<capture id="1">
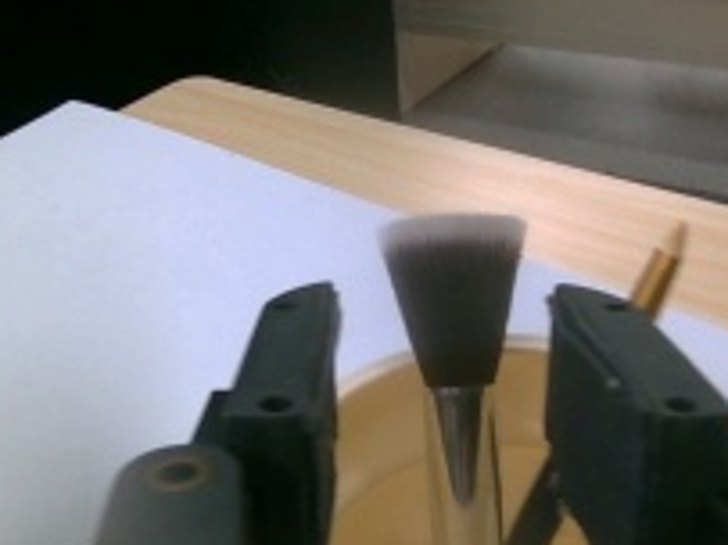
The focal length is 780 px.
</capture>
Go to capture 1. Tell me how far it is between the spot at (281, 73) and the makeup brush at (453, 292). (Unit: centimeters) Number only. 147.5
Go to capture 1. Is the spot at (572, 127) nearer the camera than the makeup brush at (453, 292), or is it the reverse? makeup brush at (453, 292)
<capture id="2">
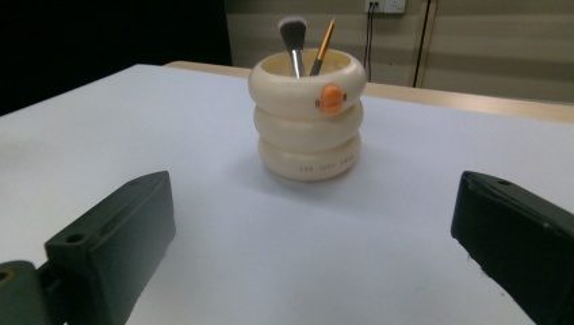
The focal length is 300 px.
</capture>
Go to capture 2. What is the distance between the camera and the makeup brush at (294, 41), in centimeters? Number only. 27.2
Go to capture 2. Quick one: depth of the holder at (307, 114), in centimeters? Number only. 23.2
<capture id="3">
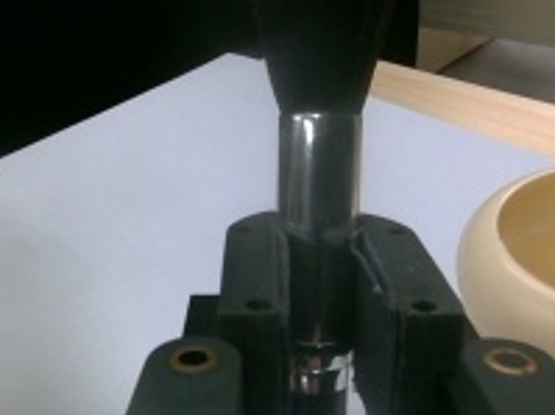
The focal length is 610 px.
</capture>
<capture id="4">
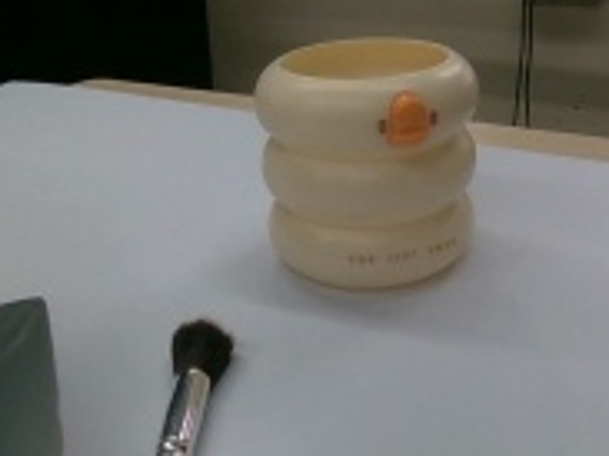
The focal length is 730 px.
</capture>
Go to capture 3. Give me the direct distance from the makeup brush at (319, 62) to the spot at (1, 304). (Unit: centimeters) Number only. 35.7
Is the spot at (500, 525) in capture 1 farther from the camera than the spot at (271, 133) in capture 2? no
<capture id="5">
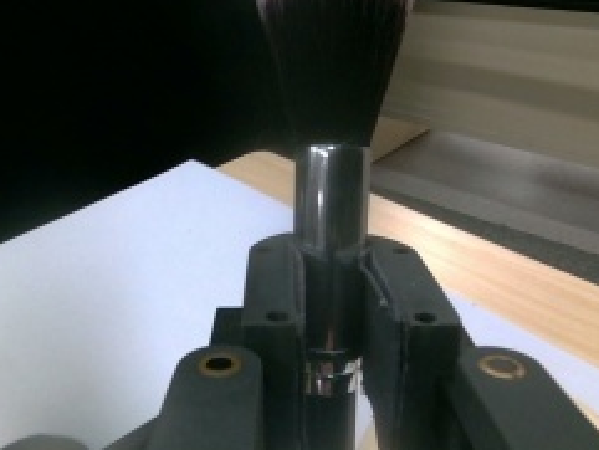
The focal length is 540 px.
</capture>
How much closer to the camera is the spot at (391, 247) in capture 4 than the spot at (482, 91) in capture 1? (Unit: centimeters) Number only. 172.6
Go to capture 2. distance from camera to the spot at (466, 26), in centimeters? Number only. 124.8
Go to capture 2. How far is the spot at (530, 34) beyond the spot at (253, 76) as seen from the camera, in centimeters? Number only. 91.2
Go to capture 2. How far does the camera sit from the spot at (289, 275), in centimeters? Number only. 20.1
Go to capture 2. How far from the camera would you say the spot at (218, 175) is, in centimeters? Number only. 29.9
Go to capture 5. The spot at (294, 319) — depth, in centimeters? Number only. 7.4
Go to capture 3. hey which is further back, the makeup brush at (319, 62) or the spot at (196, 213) spot at (196, 213)
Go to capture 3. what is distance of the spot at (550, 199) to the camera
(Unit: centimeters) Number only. 23.3
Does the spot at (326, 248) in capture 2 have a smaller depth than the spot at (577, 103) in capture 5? yes
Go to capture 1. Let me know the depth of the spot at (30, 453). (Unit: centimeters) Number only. 29.5
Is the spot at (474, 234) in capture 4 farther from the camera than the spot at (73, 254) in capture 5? no
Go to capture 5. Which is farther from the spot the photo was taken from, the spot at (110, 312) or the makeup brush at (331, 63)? spot at (110, 312)
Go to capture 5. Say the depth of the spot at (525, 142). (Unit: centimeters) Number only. 155.7
